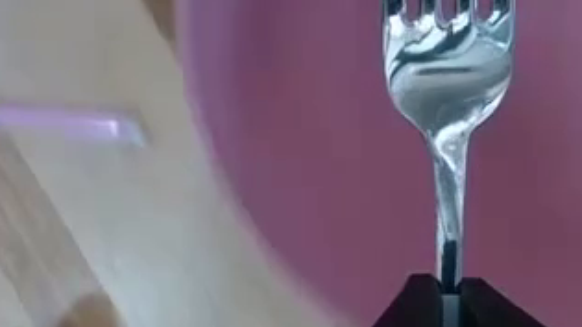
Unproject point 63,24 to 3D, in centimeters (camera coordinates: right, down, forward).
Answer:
(-8.6, -5.3, 25.1)

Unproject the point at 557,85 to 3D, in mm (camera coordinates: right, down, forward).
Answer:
(78, -23, 168)

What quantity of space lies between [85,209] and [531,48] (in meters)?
0.187

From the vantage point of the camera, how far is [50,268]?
27.7 cm

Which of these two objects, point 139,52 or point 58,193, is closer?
point 139,52

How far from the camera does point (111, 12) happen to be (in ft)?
0.789

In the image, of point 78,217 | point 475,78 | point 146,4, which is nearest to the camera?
point 475,78

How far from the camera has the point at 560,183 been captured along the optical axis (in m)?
0.172

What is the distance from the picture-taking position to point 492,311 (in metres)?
0.084

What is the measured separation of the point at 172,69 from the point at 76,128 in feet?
0.172

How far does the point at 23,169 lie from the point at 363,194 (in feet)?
0.538

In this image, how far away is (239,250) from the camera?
0.765 ft

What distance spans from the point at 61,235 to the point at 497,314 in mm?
226

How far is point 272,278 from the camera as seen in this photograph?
229mm

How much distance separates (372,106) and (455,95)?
0.075 meters

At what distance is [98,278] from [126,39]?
0.100 meters

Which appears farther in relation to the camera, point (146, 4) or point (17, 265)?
point (17, 265)

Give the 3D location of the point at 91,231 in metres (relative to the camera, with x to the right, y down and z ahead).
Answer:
(-0.081, 0.029, 0.263)

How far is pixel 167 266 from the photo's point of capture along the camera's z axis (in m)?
0.249

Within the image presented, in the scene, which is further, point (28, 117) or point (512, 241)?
point (28, 117)

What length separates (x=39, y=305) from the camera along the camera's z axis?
0.932ft

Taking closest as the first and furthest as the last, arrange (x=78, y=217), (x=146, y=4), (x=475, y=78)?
(x=475, y=78)
(x=146, y=4)
(x=78, y=217)

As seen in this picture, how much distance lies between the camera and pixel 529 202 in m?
0.176
